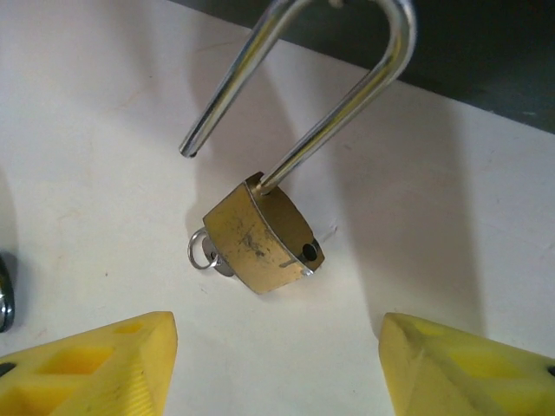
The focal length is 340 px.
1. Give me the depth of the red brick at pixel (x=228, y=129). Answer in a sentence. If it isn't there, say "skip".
skip
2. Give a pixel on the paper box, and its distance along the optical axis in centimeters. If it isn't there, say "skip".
skip
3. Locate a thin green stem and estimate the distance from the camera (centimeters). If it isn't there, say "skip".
skip
